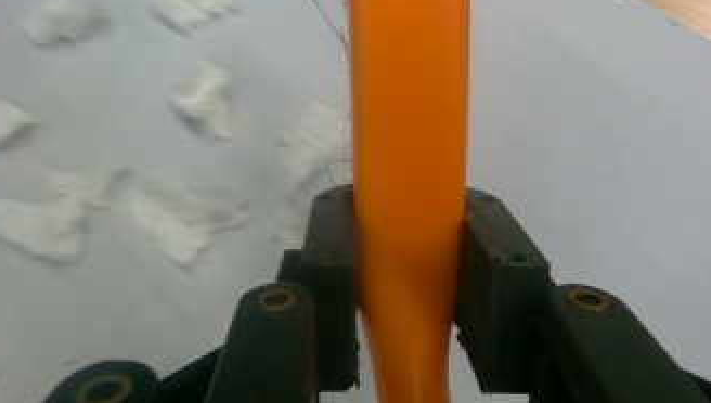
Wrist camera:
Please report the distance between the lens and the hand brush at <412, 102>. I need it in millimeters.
The hand brush at <412, 102> sits about 84 millimeters away.
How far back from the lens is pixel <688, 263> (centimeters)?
21.5 centimeters or so.
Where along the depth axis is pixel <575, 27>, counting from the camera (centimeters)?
26.6 centimeters or so.
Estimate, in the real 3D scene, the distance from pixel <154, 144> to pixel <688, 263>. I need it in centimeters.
~26.7 centimeters
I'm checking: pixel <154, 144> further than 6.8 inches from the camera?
Yes
